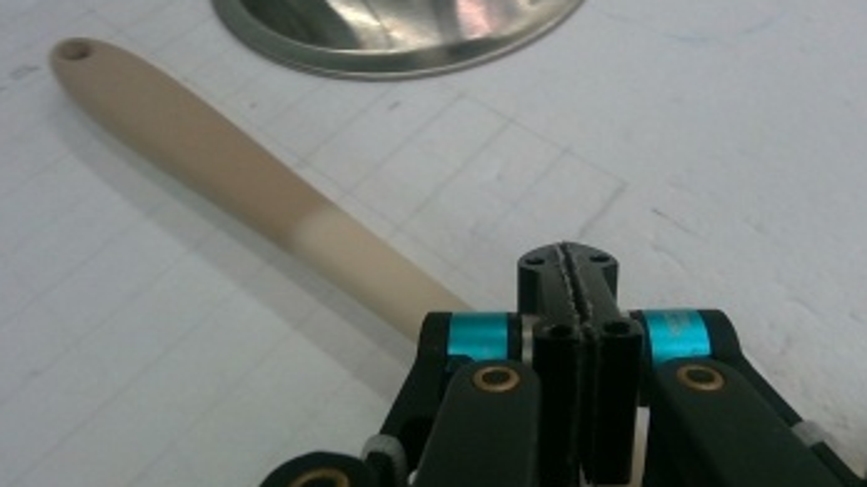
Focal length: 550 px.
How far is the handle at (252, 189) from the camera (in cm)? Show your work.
Actual size ≈ 1.9 cm
Edges: (234, 216), (274, 158)
Apparent size = √((274 - 234)² + (216 - 158)²) = 70 px
Depth = focal length × actual size / apparent size = 550 × 1.9 / 70 = 14.9 cm
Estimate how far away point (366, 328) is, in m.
0.128
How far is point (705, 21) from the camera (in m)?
0.180
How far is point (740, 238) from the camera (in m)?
0.137
